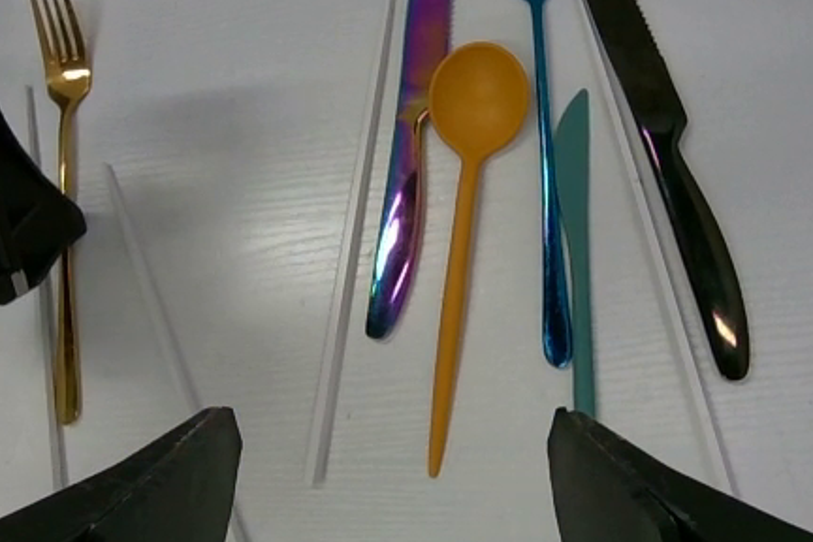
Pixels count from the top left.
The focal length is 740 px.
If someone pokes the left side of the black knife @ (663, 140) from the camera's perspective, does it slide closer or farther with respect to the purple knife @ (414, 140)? farther
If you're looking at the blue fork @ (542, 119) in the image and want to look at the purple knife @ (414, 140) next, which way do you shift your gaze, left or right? left
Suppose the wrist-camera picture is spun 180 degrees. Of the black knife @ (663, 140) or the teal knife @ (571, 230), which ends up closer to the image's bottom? the black knife
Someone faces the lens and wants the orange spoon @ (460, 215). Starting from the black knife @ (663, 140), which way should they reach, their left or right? right
